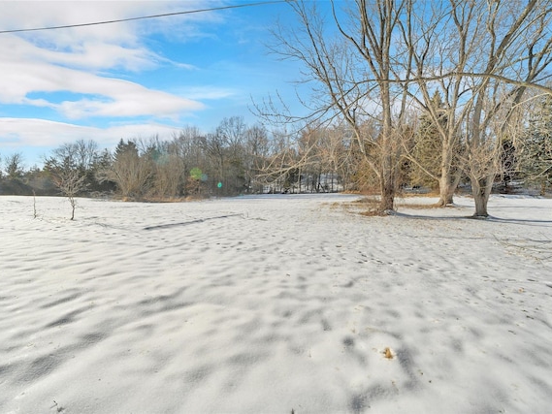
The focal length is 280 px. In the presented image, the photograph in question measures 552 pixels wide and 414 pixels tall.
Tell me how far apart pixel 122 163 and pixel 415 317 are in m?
27.8

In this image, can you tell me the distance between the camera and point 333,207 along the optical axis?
54.6ft

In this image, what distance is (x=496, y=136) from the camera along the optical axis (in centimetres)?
877

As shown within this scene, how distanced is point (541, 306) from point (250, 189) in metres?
44.0

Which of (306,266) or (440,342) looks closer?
(440,342)

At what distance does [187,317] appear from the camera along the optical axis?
2.48 meters

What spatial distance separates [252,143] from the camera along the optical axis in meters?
41.4

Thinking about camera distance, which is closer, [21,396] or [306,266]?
[21,396]

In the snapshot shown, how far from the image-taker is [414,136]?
13.4 meters

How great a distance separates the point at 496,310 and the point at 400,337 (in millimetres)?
1377

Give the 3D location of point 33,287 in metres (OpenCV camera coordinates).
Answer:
(-2.66, 0.88, 2.97)

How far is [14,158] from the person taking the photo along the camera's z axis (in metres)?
42.5

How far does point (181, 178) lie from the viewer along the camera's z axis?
32.0 m

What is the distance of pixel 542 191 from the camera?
29.7 m

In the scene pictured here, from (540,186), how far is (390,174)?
31.0 m

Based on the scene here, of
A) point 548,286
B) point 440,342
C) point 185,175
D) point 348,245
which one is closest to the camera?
point 440,342

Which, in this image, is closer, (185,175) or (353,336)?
(353,336)

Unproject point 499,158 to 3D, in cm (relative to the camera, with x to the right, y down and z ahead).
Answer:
(765, -167, 980)

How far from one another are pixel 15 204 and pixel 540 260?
22.3 meters

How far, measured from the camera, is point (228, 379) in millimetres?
1745

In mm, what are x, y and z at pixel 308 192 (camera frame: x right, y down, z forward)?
(5774, -2605, 49546)

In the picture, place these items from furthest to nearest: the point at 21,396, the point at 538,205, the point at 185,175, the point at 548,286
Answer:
1. the point at 185,175
2. the point at 538,205
3. the point at 548,286
4. the point at 21,396

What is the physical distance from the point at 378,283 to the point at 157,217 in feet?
27.9
